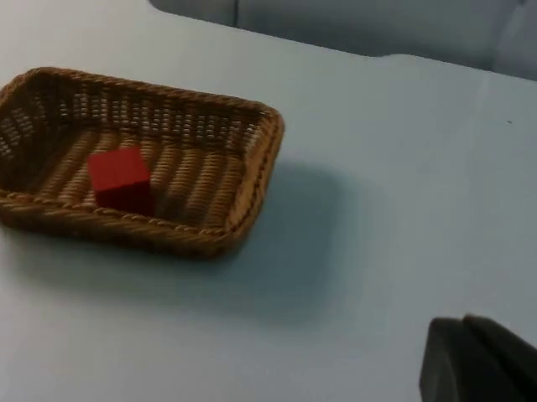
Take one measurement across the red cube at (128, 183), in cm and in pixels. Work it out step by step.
Actual size ≈ 5.0 cm
Edge pixels: (94, 190), (150, 179)
Size in the image = √((150 − 94)² + (190 − 179)²) = 57 px
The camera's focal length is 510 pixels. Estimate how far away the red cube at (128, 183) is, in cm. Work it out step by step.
Distance from the camera = focal length × actual size / size in the image = 510 × 5.0 / 57 = 44.7 cm
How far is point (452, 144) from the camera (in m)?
0.623
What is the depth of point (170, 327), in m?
0.429
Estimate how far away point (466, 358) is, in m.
0.097
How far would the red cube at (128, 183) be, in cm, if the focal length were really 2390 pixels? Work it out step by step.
Distance from the camera = focal length × actual size / size in the image = 2390 × 5.0 / 57 = 209.6 cm
